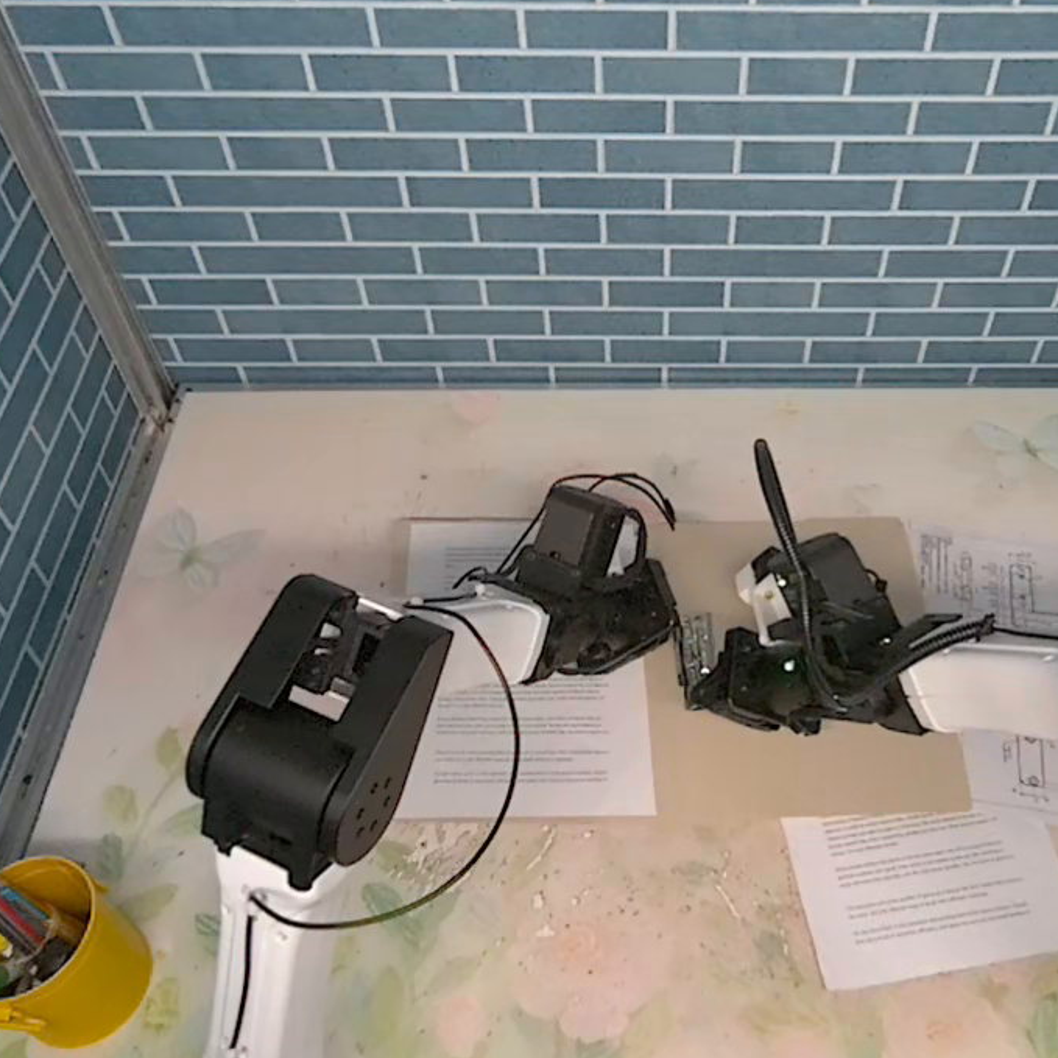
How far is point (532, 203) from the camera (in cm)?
110.4
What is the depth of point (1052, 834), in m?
0.923
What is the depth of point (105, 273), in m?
1.129
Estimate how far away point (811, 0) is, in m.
0.943
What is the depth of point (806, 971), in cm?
85.3
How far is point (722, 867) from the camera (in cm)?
90.6
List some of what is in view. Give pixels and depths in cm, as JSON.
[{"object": "yellow pencil cup", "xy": [44, 954], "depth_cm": 73.2}]
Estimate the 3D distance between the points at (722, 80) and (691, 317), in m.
0.277
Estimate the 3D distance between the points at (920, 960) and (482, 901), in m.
0.336
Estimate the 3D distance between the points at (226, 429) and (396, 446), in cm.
19.2
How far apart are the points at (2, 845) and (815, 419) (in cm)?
85.4
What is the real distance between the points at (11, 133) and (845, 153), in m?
0.743
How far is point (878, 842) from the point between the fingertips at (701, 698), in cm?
18.6
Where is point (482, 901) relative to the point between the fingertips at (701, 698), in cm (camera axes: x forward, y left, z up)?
-10.3, 17.4, -13.8
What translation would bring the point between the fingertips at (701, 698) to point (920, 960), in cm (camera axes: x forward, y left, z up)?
-13.0, -15.9, -17.3
